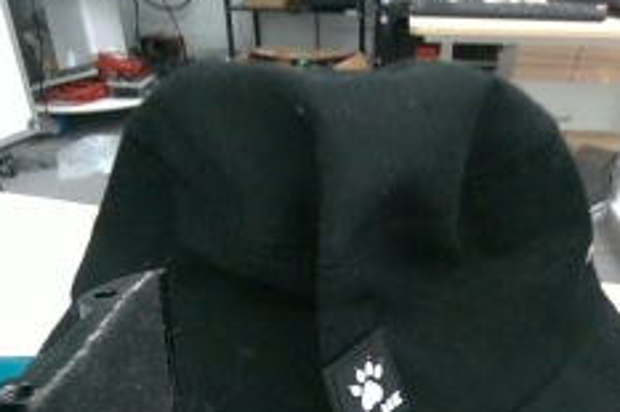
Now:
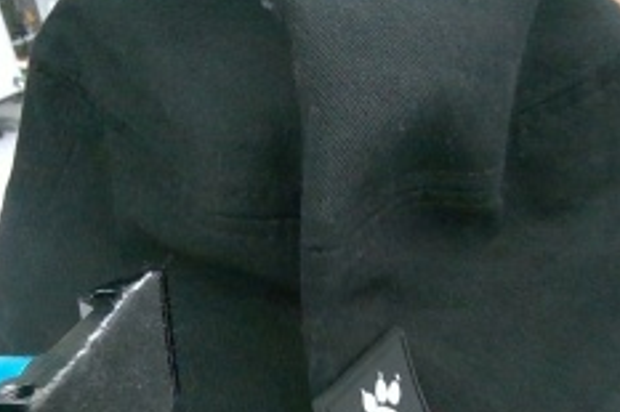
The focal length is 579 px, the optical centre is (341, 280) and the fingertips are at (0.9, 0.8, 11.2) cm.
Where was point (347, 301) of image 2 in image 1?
[346, 304]
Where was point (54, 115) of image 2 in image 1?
[136, 172]
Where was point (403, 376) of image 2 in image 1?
[384, 361]
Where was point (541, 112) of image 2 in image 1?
[486, 180]
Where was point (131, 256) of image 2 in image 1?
[190, 277]
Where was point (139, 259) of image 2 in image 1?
[196, 279]
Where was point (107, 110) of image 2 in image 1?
[177, 171]
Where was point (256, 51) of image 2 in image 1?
[289, 139]
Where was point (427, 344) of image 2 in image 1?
[402, 340]
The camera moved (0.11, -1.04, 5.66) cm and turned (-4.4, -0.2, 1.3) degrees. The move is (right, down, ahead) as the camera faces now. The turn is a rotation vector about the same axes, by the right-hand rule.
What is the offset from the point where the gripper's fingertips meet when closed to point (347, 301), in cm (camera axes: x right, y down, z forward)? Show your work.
Match in image 1: (346, 304)
Lens distortion: small
Without the rotation = (346, 304) rotated by (4.4, 0.2, -1.3) degrees = (348, 259)
Parallax in y = 259 - 301 = -42 px
Pixels from centre = 259 - 280 = -21 px
Depth = (focal length * move down - pixels from centre * move ahead) / parallax = (579 * (-1.04) - (-21) * 5.66) / (-42) = (-602.16 - (-118.86)) / (-42) = -483.3 / (-42) = 11.5 cm
Right of the camera = (x - centre x) * depth / focal length = (347 - 341) * 11.5 / 579 = 0.1 cm
Down from the camera = (y - centre y) * depth / focal length = (301 - 280) * 11.5 / 579 = 0.4 cm
From the fingertips = (right, down, depth) - fingertips = (0.1, 0.4, 11.5) - (0.9, 0.8, 11.2) = (-0.8, -0.4, 0.3) cm
Between the fingers? yes
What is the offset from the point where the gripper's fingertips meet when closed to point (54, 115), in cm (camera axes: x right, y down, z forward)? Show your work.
Match in image 1: (136, 172)
Lens distortion: small
Without the rotation = (136, 172) rotated by (4.4, 0.2, -1.3) degrees = (132, 130)
Parallax in x = 132 - 54 = 78 px
Pixels from centre = 132 - 341 = -209 px
Depth = (focal length * move right - pixels from centre * move ahead) / parallax = (579 * 0.11 - (-209) * 5.66) / 78 = (63.69 - (-1182.94)) / 78 = 1246.63 / 78 = 16.0 cm
Right of the camera = (x - centre x) * depth / focal length = (54 - 341) * 16.0 / 579 = -7.9 cm
Down from the camera = (y - centre y) * depth / focal length = (115 - 280) * 16.0 / 579 = -4.6 cm
From the fingertips = (right, down, depth) - fingertips = (-7.9, -4.6, 16.0) - (0.9, 0.8, 11.2) = (-8.8, -5.4, 4.8) cm
Between the fingers? no
